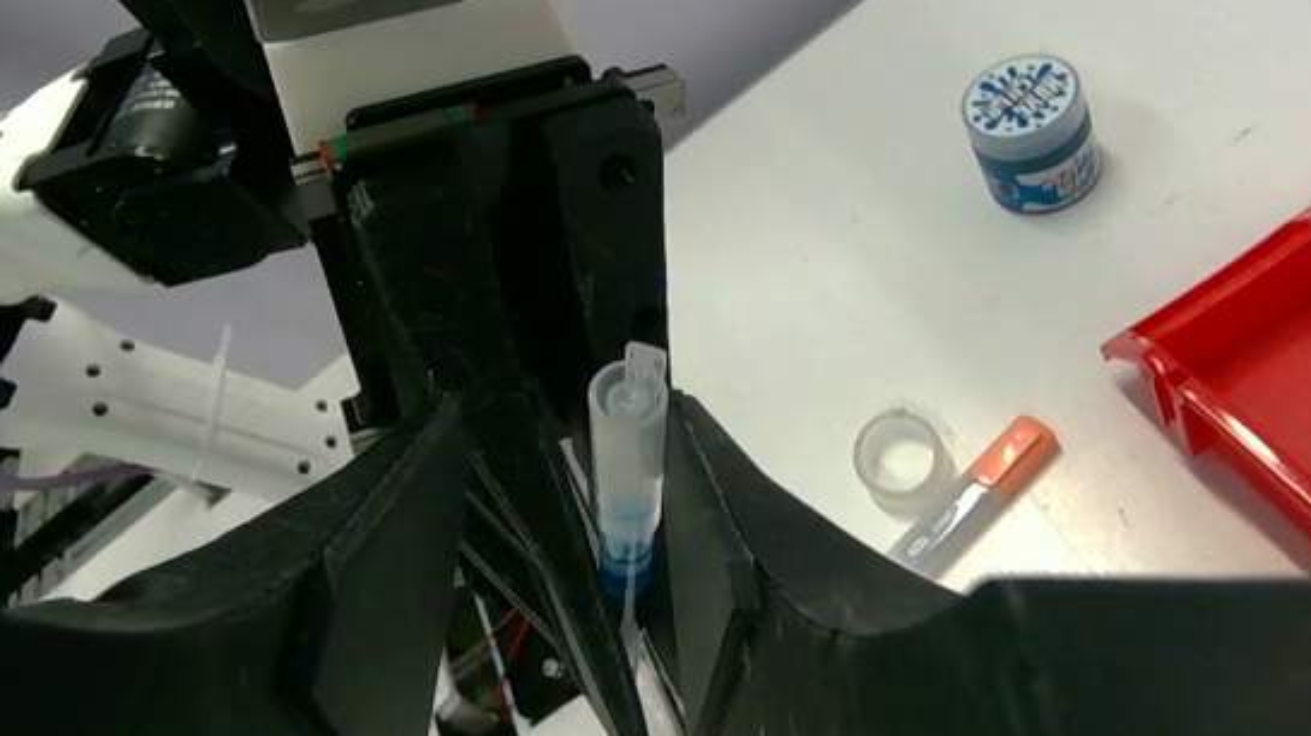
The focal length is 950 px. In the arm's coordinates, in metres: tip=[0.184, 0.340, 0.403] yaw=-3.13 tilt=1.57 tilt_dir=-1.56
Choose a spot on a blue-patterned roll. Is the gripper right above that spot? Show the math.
Blue-patterned roll: pixel (1030, 133)
Where the gripper would land: (592, 441)
Offset right in the image ≈ 0.095 m
Offset up in the image ≈ 0.318 m
Image right, in the arm's axes = (cos(yaw), sin(yaw)) = (cos(-3.13), sin(-3.13)) = (-1.000, -0.012)
Image up, in the arm's axes = (-sin(yaw), cos(yaw)) = (0.012, -1.000)
Move = offset right × image right + offset up × image up = 0.095 × (-1.000, -0.012) + 0.318 × (0.012, -1.000) = (-0.091, -0.319) m
New position = tip + move = (0.184, 0.340) + (-0.091, -0.319) = (0.093, 0.021) m
Length of the move = √((-0.091)² + (-0.319)²) = 0.332 m
Lined up (within 0.02 m)? 0.332 ≥ 0.02, so no
